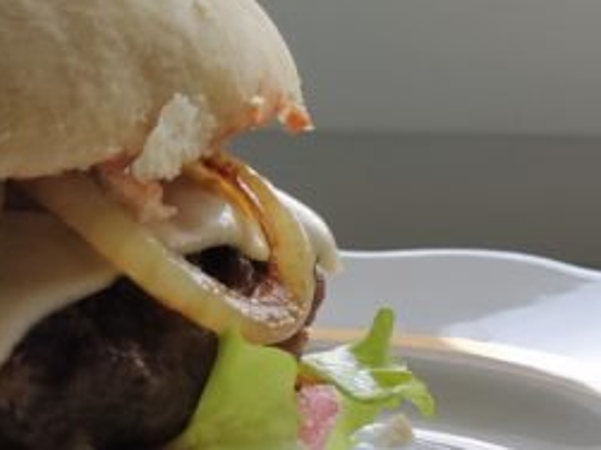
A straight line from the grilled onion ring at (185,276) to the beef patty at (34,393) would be 0.03 m long.
